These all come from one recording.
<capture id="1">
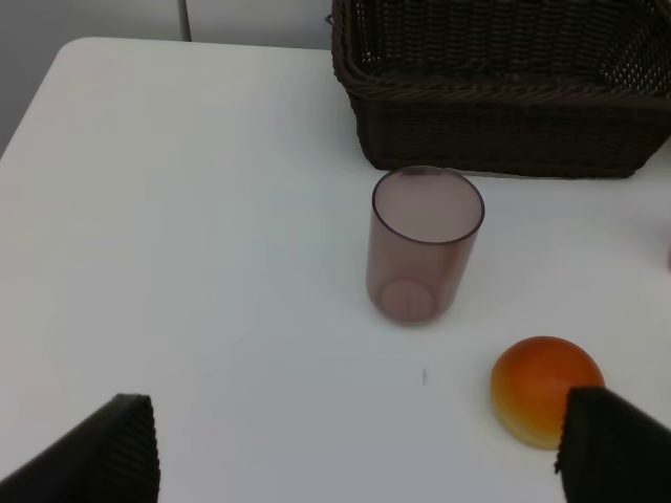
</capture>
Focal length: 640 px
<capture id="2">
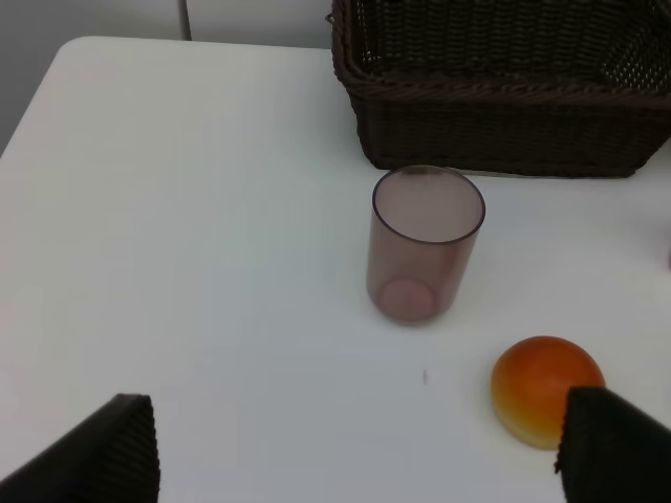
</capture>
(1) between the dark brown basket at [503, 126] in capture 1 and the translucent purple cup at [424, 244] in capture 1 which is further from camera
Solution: the dark brown basket
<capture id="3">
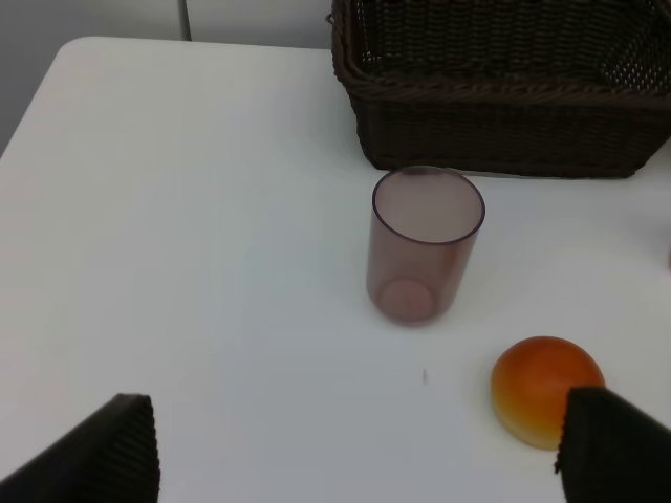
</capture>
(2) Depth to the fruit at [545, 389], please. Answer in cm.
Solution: approx. 38.2 centimetres
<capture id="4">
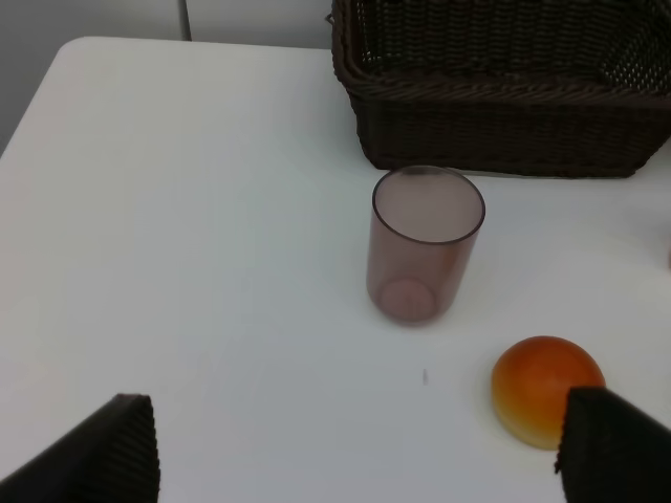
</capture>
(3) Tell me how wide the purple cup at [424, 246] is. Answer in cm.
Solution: approx. 6.5 centimetres
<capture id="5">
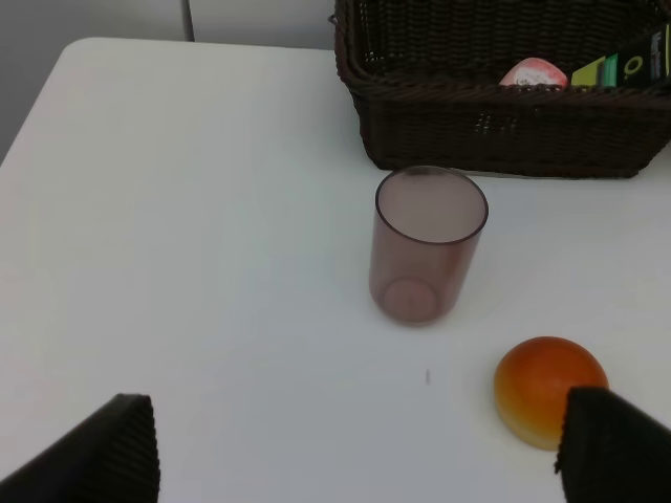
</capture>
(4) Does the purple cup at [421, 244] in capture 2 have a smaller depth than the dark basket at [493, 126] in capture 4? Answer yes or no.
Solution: yes
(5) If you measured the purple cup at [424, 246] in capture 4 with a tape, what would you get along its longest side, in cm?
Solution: approx. 11.2 centimetres
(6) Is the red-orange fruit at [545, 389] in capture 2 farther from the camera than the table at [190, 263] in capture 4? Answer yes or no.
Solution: no
